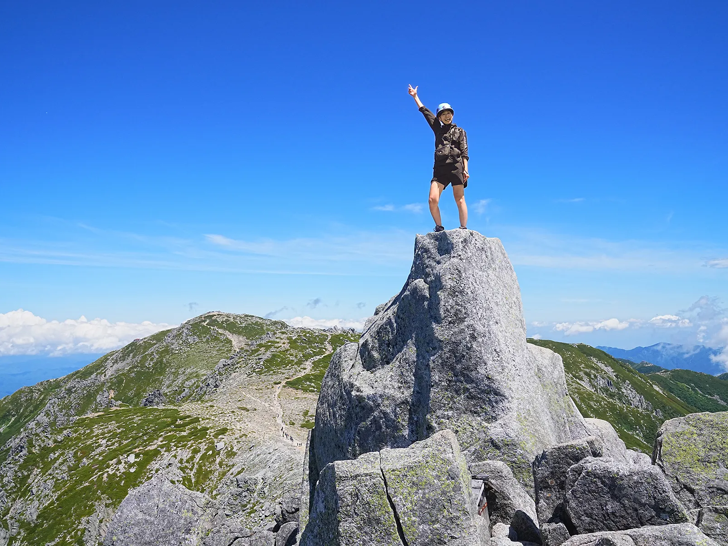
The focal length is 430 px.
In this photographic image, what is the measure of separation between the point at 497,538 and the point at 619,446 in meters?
10.9

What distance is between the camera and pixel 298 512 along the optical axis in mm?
24024

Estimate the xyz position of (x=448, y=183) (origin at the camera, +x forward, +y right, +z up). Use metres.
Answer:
(20.80, 4.05, 4.27)

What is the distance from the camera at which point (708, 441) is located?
14.3m

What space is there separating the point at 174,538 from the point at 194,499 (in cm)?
215

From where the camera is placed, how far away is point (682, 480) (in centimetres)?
1366

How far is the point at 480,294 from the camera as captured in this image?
1840 cm

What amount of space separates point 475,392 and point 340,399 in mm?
6188

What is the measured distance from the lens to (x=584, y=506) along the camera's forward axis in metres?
11.3

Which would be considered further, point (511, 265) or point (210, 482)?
point (210, 482)

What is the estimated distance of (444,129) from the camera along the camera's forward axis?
20.8 metres

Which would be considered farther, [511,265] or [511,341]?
[511,265]

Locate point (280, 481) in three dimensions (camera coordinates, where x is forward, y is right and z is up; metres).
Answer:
(29.77, -5.72, -14.39)

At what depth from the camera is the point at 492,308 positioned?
18534mm

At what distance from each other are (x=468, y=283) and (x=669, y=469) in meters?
9.05

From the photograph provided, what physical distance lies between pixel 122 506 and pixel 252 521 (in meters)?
7.62

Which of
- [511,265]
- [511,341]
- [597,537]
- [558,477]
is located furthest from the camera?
[511,265]

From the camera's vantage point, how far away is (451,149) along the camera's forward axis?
20486 mm

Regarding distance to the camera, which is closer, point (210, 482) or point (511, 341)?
point (511, 341)

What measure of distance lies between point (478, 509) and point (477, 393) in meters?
4.97

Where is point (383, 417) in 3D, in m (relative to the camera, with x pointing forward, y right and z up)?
(17.95, 0.82, -5.99)

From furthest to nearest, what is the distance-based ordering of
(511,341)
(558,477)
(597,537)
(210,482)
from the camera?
(210,482) > (511,341) > (558,477) > (597,537)

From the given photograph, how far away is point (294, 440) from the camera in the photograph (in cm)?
6740
